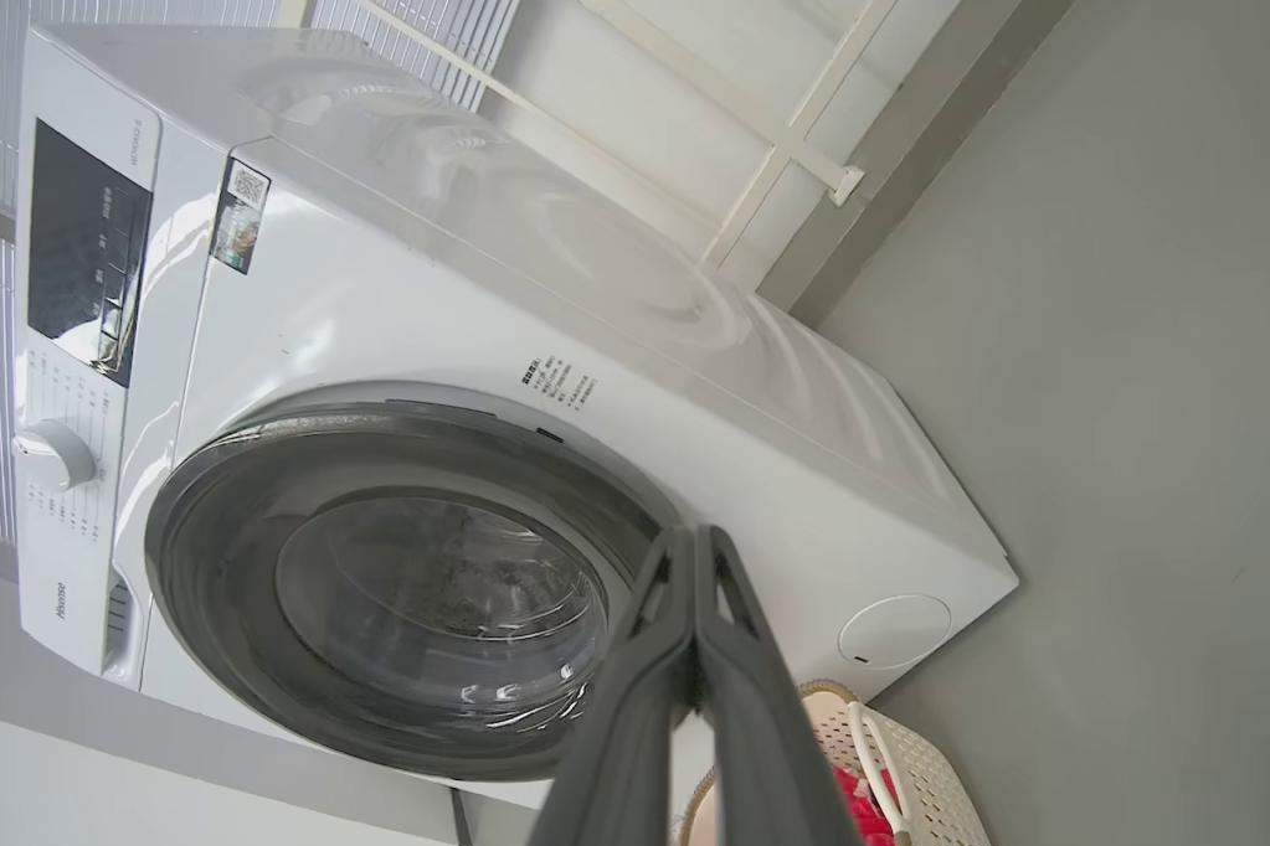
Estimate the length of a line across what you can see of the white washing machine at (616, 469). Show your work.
Physical size ≈ 73.6 cm
Edge pixels: (19, 305), (1015, 579)
Size in pixels = √((1015 - 19)² + (579 - 305)²) = 1033 px
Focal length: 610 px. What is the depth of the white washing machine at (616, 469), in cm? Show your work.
Depth = focal length × physical size / size in pixels = 610 × 73.6 / 1033 = 43.5 cm
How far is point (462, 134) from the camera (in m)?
0.595
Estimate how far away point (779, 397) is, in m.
0.519
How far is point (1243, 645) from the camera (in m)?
0.387
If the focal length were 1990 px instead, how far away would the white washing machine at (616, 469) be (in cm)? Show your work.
Depth = focal length × physical size / size in pixels = 1990 × 73.6 / 1033 = 141.8 cm
